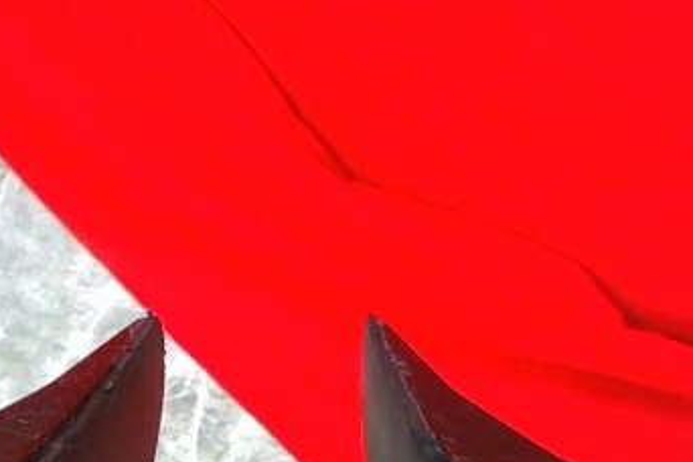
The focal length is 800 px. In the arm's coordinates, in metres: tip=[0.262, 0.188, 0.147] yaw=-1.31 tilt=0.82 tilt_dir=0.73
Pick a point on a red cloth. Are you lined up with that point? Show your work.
Red cloth: pixel (521, 59)
Going straight down, the gripper lands at: (453, 235)
Error right in the image ≈ 0.019 m
Error up in the image ≈ 0.057 m
Image right, in the arm's axes = (cos(yaw), sin(yaw)) = (cos(-1.31), sin(-1.31)) = (0.258, -0.966)
Image up, in the arm's axes = (-sin(yaw), cos(yaw)) = (0.966, 0.258)
Move = error right × image right + error up × image up = 0.019 × (0.258, -0.966) + 0.057 × (0.966, 0.258) = (0.060, -0.004) m
Target = tip + move = (0.262, 0.188) + (0.060, -0.004) = (0.322, 0.184) m
Length of the move = √(0.060² + (-0.004)²) = 0.060 m
Lined up (within 0.02 m)? 0.060 ≥ 0.02, so no
